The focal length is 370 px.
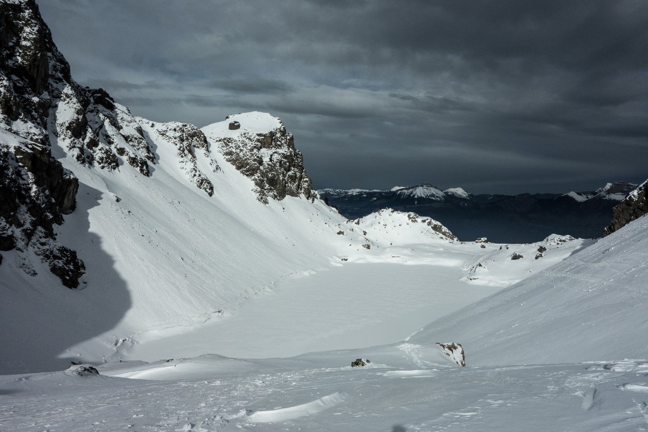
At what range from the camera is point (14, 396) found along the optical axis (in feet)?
28.9

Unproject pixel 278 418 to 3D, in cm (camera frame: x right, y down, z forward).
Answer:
(-88, 391, 709)

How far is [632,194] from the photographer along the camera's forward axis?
36.8m

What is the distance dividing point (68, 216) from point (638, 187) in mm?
53071

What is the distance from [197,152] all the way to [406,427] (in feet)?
215

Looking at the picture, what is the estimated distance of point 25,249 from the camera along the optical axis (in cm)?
2322

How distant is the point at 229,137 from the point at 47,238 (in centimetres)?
5275

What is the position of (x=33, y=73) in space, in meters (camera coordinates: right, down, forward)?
(-26.98, -13.24, 33.97)

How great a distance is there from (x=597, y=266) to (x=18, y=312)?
29.9m

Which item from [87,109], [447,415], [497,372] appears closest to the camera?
[447,415]

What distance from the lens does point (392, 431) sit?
19.5 ft

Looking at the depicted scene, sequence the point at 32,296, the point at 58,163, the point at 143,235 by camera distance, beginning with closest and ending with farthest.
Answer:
the point at 32,296 < the point at 58,163 < the point at 143,235

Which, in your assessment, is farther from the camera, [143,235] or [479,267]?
[479,267]

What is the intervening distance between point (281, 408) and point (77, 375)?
7.88 m

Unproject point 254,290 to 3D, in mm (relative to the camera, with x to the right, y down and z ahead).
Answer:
(-7448, 7920, 39000)

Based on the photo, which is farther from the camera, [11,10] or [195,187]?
[195,187]

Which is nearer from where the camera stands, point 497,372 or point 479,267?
point 497,372

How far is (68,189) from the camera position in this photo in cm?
2969

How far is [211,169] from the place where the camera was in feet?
212

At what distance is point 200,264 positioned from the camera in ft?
122

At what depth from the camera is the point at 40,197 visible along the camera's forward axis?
2550 centimetres

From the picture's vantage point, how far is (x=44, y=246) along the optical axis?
24.3 m

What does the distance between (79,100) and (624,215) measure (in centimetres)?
5986
